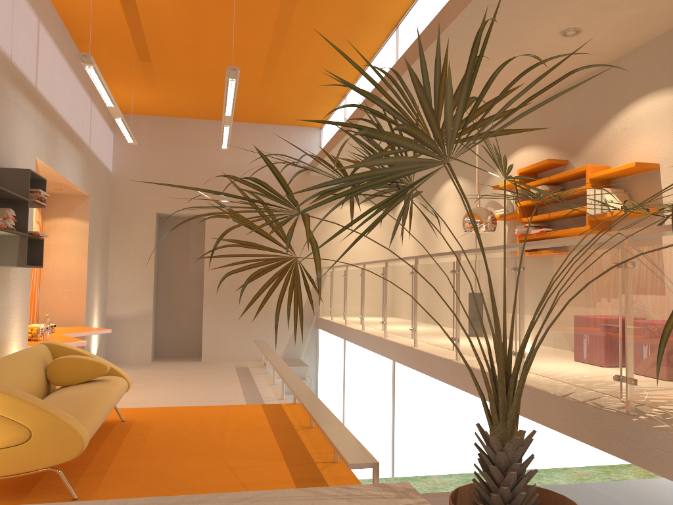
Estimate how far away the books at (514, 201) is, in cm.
635.9
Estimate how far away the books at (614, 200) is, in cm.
486.5
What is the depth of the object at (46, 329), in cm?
606.2
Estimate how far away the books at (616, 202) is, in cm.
483.7
